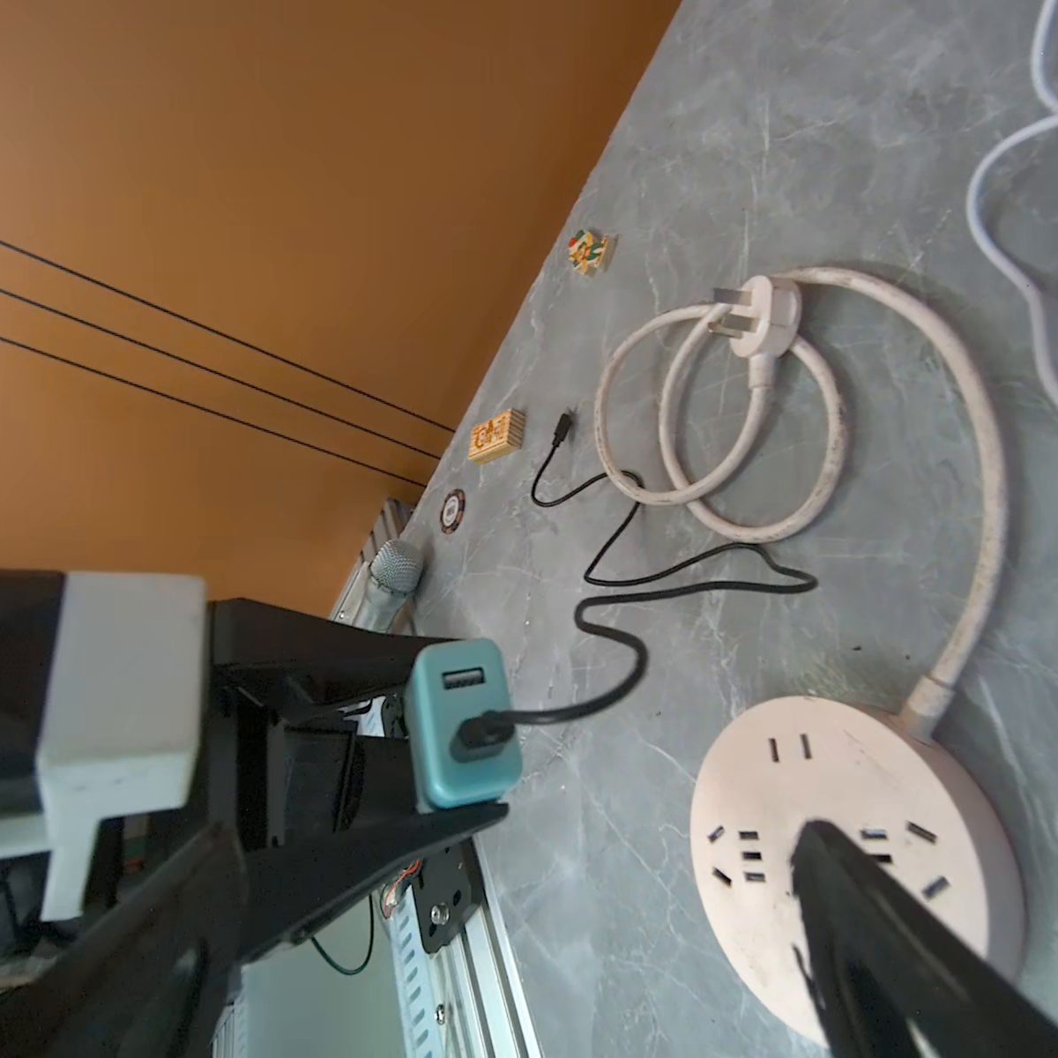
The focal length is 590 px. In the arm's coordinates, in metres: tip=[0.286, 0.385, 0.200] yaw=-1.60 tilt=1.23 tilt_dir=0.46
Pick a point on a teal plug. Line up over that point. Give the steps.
Teal plug: at (458, 685)
Where the gripper would land: (925, 852)
Error right in the picture ≈ -0.060 m
Error up in the picture ≈ 0.041 m
Picture right, in the arm's axes = (cos(yaw), sin(yaw)) = (cos(-1.60), sin(-1.60)) = (-0.029, -1.000)
Picture up, in the arm's axes = (-sin(yaw), cos(yaw)) = (1.000, -0.029)
Move = error right · picture right + error up · picture up = -0.060 · (-0.029, -1.000) + 0.041 · (1.000, -0.029) = (0.043, 0.059) m
Goal = tip + move = (0.286, 0.385) + (0.043, 0.059) = (0.329, 0.444) m
Distance to move = √(0.043² + 0.059²) = 0.073 m
Lined up already (within 0.02 m)? 0.073 ≥ 0.02, so no
